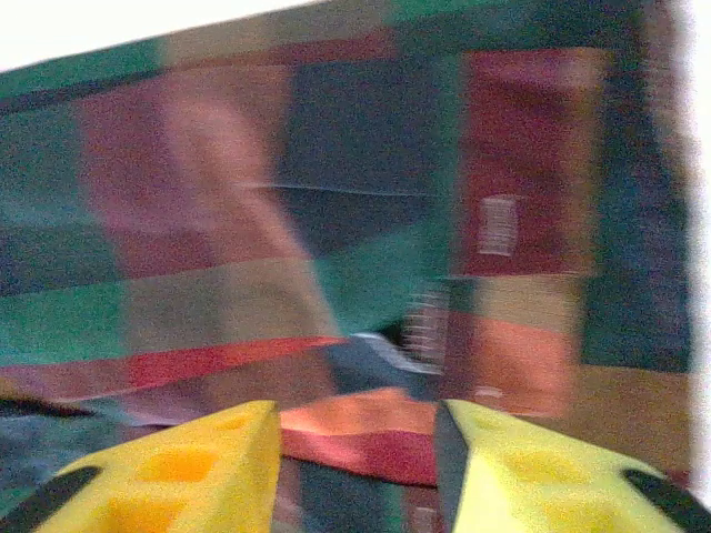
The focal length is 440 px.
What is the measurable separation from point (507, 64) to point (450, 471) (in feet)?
0.442

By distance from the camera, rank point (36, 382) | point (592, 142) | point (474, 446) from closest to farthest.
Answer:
point (474, 446)
point (592, 142)
point (36, 382)

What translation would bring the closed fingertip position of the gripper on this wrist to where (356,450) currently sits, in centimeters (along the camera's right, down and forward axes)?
(0.0, 5.0, 10.4)

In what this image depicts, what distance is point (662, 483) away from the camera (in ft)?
0.198

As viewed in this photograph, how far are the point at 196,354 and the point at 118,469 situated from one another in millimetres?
155

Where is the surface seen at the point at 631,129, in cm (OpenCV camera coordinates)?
(9.9, -4.9, 15.3)

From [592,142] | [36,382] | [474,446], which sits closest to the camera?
[474,446]

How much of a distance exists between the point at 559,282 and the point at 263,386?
137mm

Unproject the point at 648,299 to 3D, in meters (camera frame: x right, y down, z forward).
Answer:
(0.108, 0.012, 0.158)

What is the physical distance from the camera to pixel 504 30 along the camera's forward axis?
153 millimetres

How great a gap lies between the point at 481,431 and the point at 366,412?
12.4 centimetres

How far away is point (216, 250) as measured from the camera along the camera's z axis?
206 millimetres

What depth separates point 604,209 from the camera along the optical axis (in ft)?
0.517

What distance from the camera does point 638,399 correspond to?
0.160 meters

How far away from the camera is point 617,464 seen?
0.065 meters

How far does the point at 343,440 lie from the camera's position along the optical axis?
19.8 cm

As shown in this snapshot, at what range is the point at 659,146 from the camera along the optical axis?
6.08 inches

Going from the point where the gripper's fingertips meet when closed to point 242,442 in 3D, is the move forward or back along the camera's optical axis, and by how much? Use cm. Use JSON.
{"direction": "back", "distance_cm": 2.3}

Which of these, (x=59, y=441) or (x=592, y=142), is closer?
(x=592, y=142)

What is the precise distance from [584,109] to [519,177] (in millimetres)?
32

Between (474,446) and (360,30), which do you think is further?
(360,30)

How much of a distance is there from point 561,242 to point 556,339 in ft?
0.119

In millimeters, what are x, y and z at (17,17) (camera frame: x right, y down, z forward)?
(-171, -127, 220)

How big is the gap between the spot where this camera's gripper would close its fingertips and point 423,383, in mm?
91

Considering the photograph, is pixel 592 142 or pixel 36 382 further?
pixel 36 382

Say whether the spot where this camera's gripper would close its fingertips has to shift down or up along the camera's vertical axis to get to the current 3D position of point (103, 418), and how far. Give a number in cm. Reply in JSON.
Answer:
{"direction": "down", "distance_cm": 4.8}

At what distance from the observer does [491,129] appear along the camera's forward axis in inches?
6.15
